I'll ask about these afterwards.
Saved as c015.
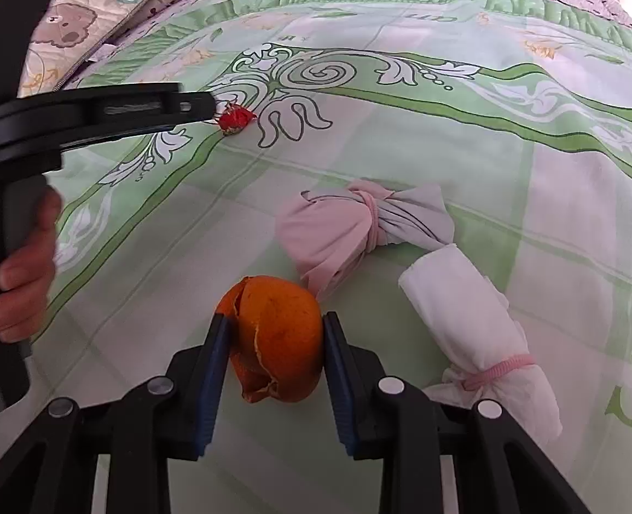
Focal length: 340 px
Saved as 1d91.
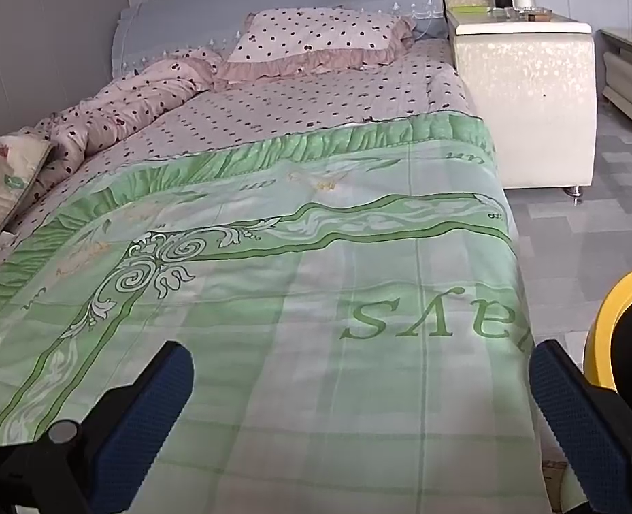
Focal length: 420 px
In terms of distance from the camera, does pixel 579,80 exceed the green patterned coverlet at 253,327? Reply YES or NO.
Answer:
YES
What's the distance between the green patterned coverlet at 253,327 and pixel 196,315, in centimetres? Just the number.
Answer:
8.7
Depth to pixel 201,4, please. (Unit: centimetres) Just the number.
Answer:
198.7
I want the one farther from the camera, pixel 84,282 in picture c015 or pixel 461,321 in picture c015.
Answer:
pixel 84,282 in picture c015
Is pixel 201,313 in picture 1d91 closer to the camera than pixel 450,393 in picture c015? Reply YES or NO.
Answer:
NO
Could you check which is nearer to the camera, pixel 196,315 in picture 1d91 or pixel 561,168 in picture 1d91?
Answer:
pixel 196,315 in picture 1d91
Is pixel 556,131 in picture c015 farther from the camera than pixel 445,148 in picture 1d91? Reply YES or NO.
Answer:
NO
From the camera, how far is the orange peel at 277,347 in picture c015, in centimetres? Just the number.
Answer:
10.6
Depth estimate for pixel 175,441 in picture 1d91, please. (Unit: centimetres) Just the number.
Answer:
32.4
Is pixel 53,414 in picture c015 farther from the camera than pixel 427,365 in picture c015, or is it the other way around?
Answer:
pixel 427,365 in picture c015
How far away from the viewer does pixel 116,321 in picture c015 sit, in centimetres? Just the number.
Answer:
17.0
